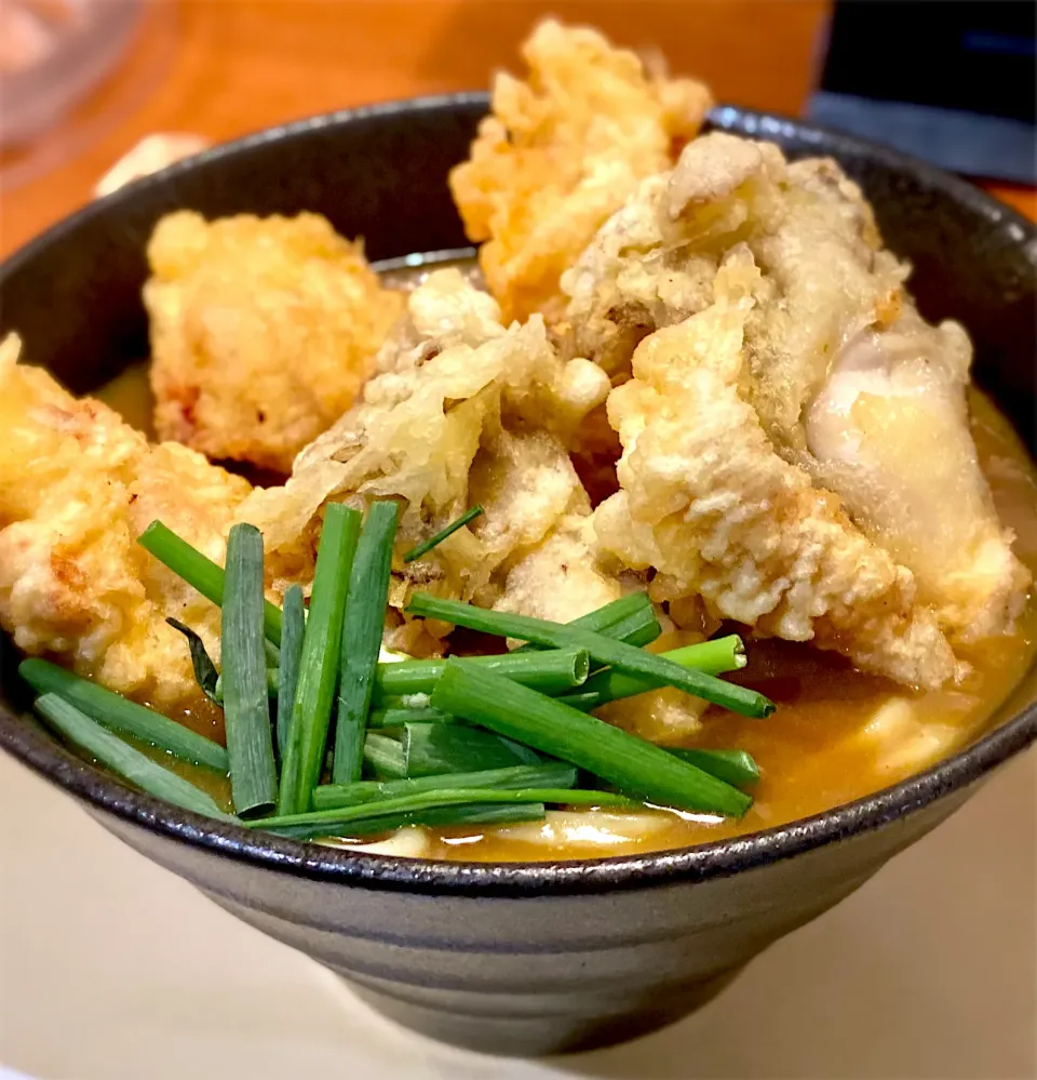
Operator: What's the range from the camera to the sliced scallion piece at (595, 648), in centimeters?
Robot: 26.9 cm, roughly.
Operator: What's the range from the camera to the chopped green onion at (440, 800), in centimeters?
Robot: 26.2 cm, roughly.
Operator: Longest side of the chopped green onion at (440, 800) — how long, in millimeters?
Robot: It comes to about 58 mm.
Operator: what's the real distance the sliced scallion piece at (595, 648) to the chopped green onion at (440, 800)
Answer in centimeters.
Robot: Somewhere around 3.3 cm.
